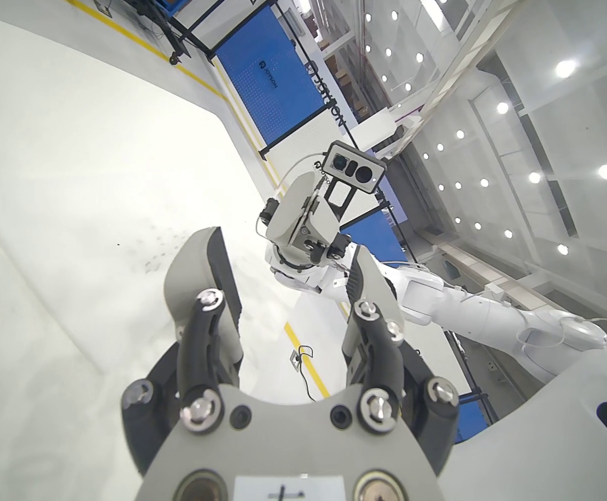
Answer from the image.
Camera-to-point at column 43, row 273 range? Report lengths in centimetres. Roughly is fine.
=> approx. 19cm
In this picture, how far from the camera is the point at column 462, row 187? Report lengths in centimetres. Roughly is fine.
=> approx. 593cm
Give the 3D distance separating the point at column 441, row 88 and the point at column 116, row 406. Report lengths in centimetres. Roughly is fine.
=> approx. 607cm
